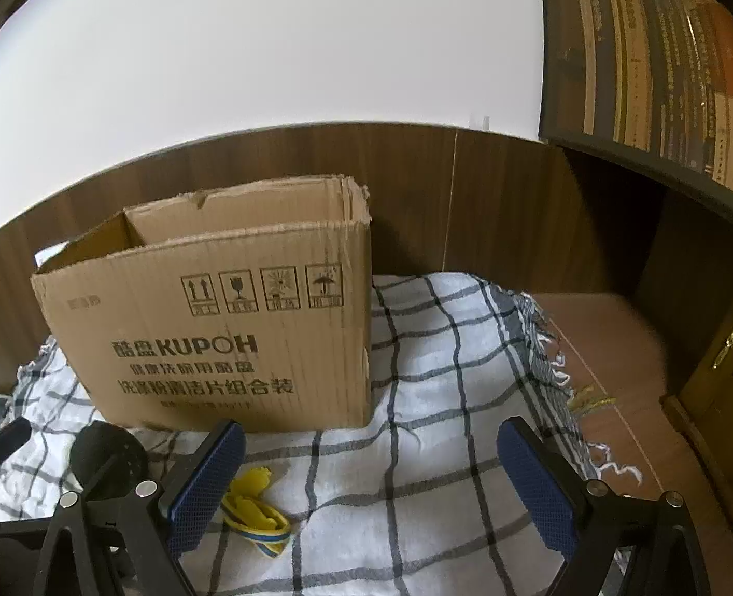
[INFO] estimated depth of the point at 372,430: 21.0 cm.
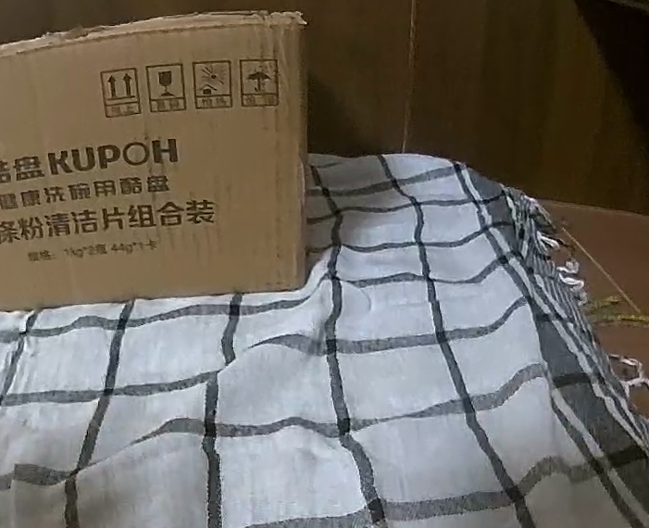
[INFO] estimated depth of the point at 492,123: 49.7 cm.
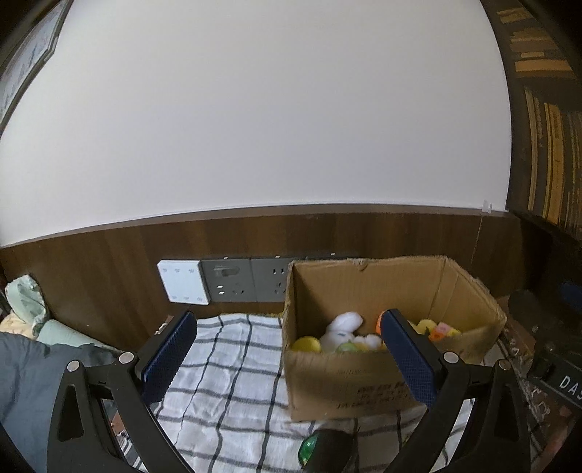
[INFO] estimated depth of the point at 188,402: 23.1 cm.
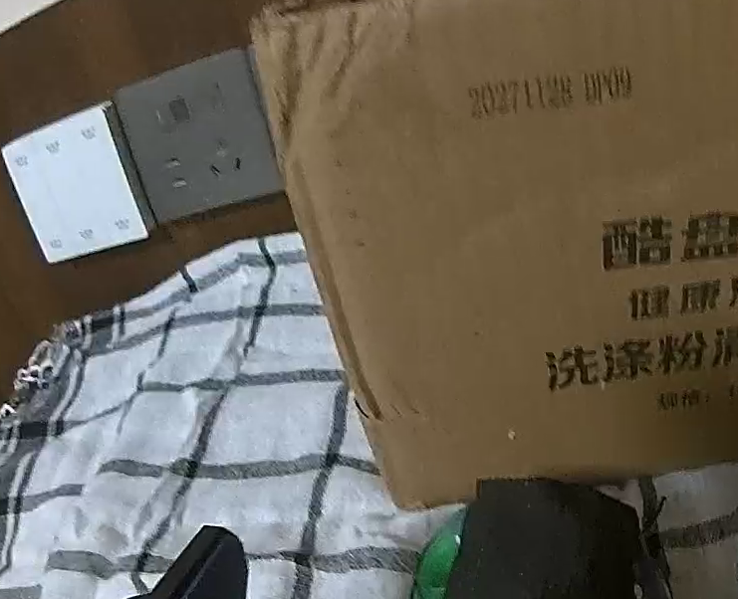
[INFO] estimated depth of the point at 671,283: 13.1 cm.
